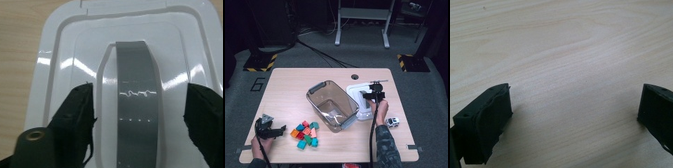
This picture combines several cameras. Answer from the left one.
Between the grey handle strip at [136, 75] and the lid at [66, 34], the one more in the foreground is the grey handle strip.
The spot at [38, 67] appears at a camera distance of 0.190 m.
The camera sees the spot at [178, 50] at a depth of 0.177 m.
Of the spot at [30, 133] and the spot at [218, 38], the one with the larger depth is the spot at [218, 38].
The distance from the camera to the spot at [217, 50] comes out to 0.168 m.
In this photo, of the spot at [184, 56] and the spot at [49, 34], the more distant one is the spot at [49, 34].
